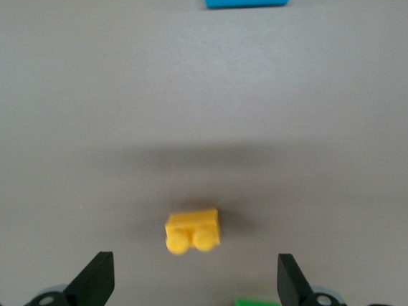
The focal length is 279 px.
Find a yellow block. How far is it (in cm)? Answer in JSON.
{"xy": [192, 230], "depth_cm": 33.5}
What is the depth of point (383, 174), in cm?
35.2
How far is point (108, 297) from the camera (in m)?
0.141
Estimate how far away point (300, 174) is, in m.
0.354
